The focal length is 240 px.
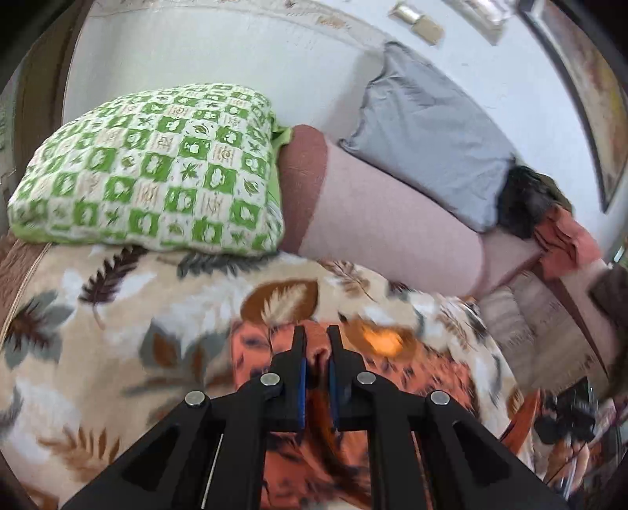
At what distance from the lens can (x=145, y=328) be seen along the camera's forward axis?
0.817 feet

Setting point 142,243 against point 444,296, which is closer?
point 142,243

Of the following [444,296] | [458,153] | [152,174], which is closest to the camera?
[152,174]

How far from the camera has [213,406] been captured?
0.061 meters

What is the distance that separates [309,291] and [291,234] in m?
0.146

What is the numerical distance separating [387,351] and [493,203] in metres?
0.766

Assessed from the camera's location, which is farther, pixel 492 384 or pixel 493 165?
pixel 493 165

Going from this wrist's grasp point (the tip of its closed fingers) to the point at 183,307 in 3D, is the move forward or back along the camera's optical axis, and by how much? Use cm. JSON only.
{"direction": "forward", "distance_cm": 16.5}

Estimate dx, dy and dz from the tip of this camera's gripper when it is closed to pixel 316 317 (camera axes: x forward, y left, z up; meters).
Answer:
(0.274, -0.006, -0.045)

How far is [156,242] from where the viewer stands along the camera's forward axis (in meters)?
0.298

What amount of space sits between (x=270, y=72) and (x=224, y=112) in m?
0.336

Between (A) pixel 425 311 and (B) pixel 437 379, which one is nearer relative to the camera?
(B) pixel 437 379

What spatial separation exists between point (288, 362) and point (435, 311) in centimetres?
60.0

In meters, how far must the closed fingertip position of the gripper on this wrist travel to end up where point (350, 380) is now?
0.057

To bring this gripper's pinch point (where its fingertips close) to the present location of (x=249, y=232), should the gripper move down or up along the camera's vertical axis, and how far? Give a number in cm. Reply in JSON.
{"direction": "up", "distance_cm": 9.2}

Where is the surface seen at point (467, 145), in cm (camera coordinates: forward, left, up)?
(55.7, -47.7, 38.6)

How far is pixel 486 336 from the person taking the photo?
0.615 metres

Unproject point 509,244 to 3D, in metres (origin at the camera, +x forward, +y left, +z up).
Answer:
(0.739, -0.803, 0.104)

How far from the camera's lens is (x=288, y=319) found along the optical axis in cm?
37.6

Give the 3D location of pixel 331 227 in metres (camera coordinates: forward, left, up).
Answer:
(0.520, -0.041, 0.093)

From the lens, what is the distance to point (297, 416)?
61mm

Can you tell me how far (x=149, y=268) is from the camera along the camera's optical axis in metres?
0.302

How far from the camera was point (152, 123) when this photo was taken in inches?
9.84

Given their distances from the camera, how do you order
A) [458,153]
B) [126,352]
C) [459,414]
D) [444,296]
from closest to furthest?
[459,414] → [126,352] → [458,153] → [444,296]

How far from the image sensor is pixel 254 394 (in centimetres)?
6.5

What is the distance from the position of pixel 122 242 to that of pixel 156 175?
0.113 meters

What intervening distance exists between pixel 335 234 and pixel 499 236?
0.776 metres
